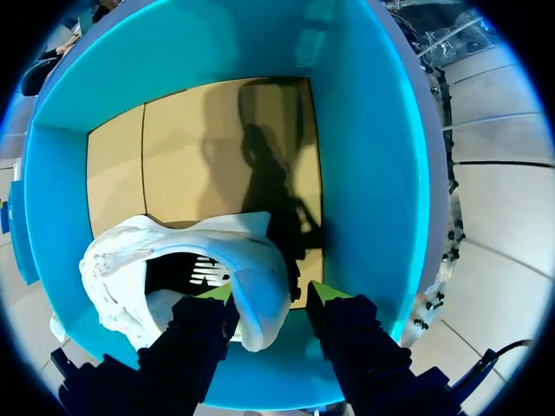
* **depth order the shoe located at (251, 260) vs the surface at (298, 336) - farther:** The surface at (298, 336)
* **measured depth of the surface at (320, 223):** 7.7 in
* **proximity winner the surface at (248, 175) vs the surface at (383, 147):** The surface at (383, 147)
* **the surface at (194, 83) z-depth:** 6.3 in
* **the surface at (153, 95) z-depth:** 6.2 in
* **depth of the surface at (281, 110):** 7.0 in
